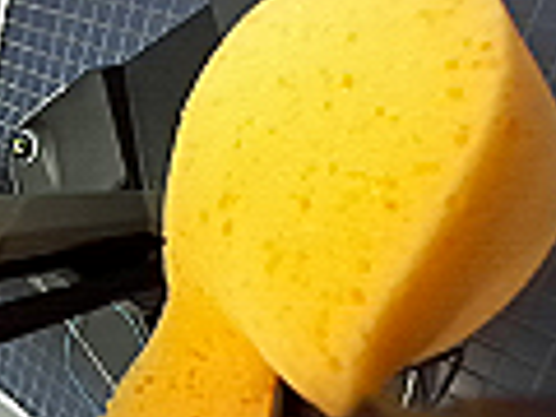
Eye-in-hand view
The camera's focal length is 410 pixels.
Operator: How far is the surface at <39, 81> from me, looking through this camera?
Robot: Looks like 96.2cm.
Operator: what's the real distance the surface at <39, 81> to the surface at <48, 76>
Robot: Straight line: 3.5cm.
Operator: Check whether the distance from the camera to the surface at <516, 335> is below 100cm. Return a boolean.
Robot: true
